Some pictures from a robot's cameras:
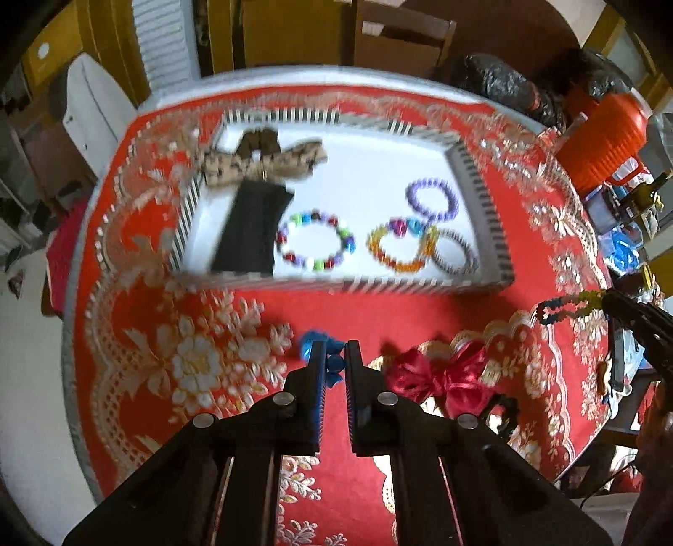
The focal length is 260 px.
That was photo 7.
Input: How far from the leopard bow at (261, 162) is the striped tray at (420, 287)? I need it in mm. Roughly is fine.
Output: 207
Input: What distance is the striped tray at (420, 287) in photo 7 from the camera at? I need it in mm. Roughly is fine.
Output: 220
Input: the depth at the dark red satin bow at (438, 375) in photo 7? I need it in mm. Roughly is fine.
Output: 195
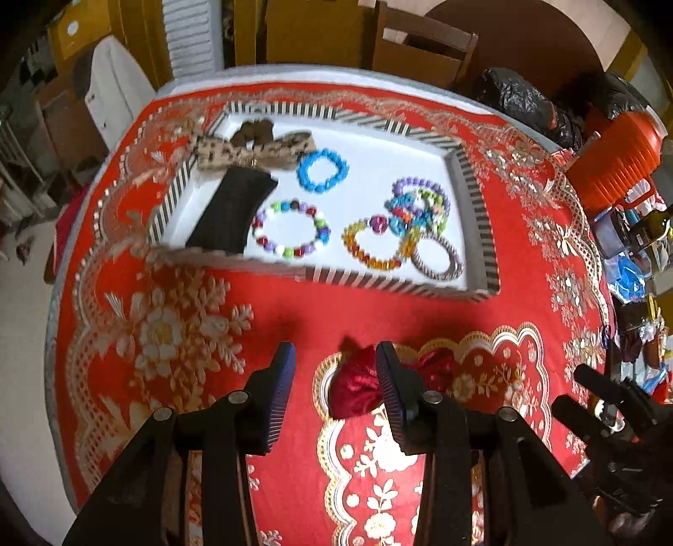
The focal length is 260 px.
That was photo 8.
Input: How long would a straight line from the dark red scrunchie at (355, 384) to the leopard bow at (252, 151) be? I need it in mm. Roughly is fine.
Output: 257
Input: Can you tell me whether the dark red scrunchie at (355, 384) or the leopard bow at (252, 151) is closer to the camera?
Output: dark red scrunchie
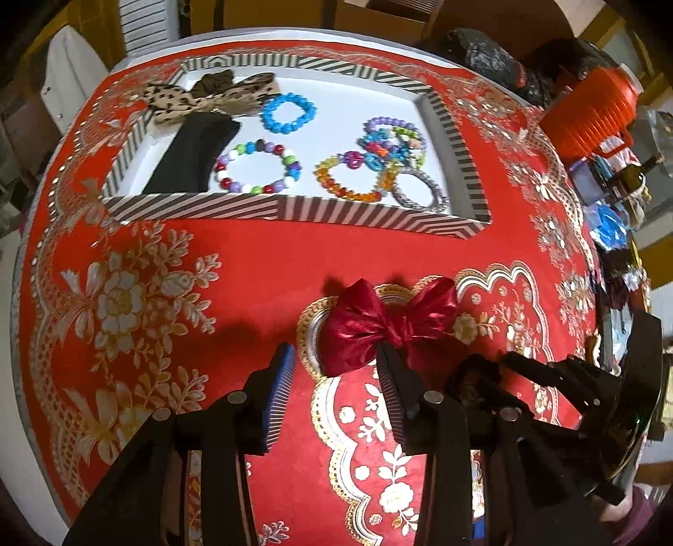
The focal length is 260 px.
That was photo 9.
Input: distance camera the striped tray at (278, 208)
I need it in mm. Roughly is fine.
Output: 171
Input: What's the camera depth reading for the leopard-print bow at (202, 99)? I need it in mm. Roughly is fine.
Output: 187
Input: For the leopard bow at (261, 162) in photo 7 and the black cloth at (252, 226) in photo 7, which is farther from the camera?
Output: leopard bow
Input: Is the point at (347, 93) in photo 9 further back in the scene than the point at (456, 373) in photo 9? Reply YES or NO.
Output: YES
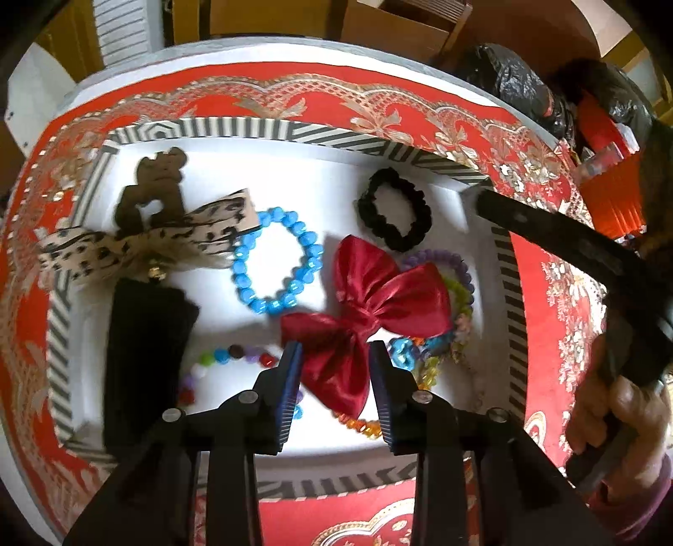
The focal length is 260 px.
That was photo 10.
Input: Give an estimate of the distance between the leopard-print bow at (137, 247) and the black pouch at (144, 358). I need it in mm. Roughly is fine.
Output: 65
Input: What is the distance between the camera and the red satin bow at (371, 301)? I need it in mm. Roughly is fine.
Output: 148
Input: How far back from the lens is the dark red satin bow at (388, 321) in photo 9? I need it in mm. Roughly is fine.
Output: 166
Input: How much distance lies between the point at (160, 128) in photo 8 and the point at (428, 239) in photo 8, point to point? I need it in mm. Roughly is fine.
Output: 421
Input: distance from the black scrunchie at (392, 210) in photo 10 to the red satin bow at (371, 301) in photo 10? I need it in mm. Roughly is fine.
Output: 86
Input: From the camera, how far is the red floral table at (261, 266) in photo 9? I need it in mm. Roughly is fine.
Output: 179
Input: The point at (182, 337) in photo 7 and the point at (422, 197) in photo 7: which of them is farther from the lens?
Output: point at (422, 197) in photo 7
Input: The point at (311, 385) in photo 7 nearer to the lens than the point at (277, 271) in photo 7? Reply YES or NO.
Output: YES
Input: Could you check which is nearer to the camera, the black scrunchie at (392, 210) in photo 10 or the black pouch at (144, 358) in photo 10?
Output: black pouch
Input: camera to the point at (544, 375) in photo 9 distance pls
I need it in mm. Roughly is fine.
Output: 158
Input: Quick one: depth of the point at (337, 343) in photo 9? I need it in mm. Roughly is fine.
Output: 164
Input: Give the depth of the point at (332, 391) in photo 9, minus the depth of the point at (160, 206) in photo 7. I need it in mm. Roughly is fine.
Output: -71
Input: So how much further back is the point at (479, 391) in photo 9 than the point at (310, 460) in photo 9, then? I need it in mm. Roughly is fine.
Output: 36
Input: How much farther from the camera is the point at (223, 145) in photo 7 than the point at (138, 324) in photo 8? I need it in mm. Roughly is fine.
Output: 84
